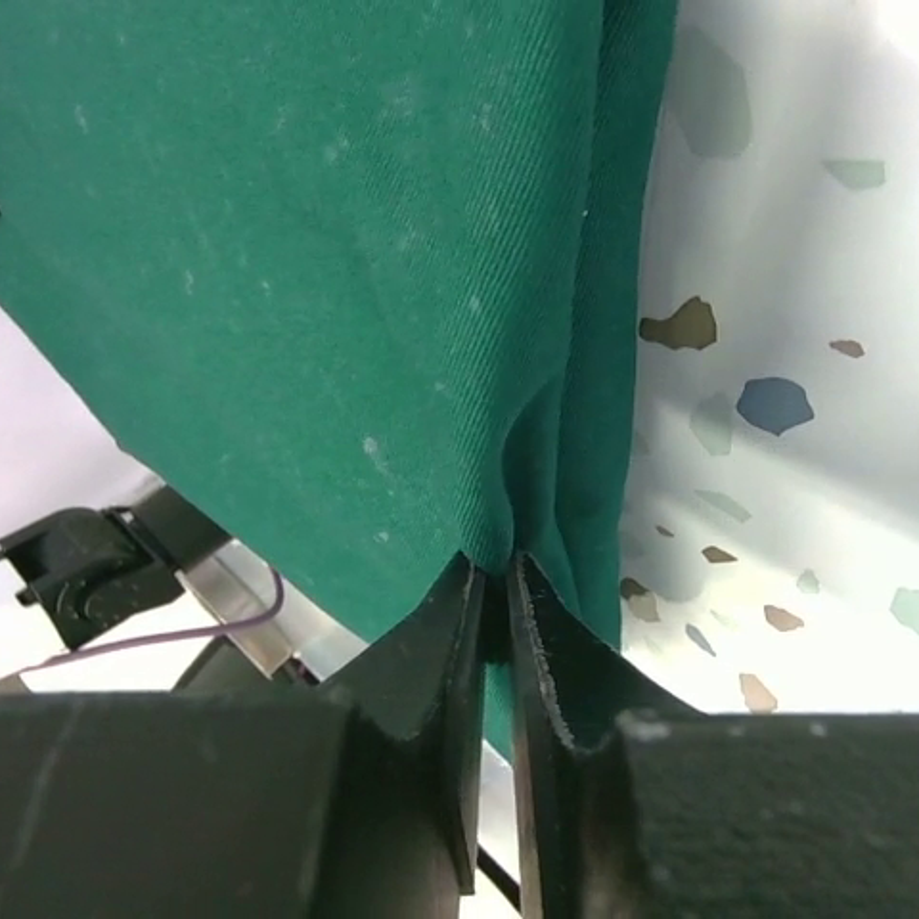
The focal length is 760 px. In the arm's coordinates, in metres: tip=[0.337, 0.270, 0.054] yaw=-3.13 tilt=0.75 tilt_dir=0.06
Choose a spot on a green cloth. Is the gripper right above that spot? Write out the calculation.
Green cloth: at (316, 244)
Going straight down, the gripper lands at: (563, 500)
Error right in the image ≈ -0.055 m
Error up in the image ≈ 0.043 m
Image right, in the arm's axes = (cos(yaw), sin(yaw)) = (cos(-3.13), sin(-3.13)) = (-1.000, -0.012)
Image up, in the arm's axes = (-sin(yaw), cos(yaw)) = (0.012, -1.000)
Move = error right × image right + error up × image up = -0.055 × (-1.000, -0.012) + 0.043 × (0.012, -1.000) = (0.056, -0.042) m
Goal = tip + move = (0.337, 0.270) + (0.056, -0.042) = (0.393, 0.228) m
Length of the move = √(0.056² + (-0.042)²) = 0.070 m
Lined up (within 0.02 m)? 0.070 ≥ 0.02, so no
